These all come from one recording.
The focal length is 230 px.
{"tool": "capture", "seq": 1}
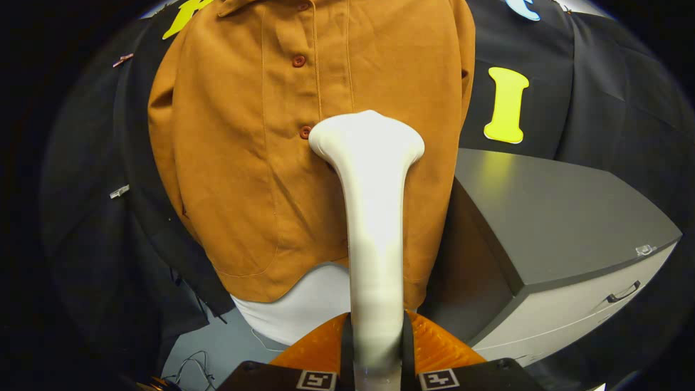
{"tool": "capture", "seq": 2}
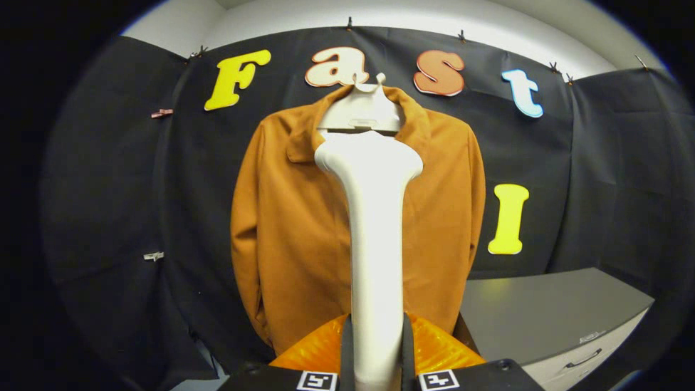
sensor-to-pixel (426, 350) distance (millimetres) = 79
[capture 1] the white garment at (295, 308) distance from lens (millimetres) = 333
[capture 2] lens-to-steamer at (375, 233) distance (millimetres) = 121
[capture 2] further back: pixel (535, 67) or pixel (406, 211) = pixel (535, 67)
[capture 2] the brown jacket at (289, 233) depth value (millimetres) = 361
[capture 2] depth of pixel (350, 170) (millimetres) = 138
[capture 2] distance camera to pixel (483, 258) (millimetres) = 756
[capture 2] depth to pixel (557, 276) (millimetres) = 381
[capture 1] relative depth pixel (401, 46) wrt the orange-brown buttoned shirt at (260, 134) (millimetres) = -49
